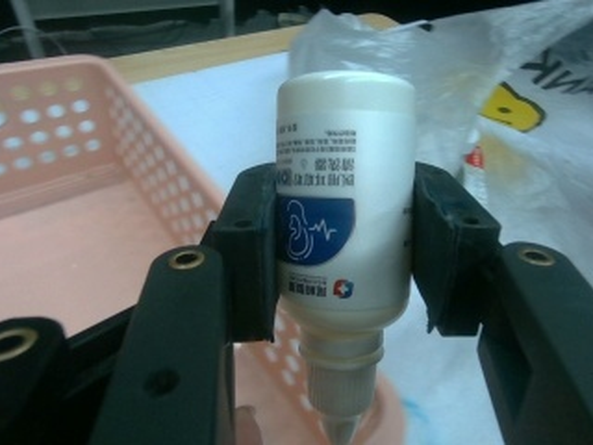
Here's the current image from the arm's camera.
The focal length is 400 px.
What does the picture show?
A dark two-jawed gripper holds a white plastic bottle upside down beside a pink perforated basket.
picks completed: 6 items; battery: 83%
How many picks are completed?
6 items
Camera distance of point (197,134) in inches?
Its depth is about 14.1 in.
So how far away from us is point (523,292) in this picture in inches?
Roughly 2.5 in from the viewpoint.
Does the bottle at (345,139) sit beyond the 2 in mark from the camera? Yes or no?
Yes
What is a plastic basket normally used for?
It is used for holding and carrying things.
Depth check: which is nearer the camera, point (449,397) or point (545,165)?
I'd say point (449,397).
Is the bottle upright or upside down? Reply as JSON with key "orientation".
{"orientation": "upside down"}
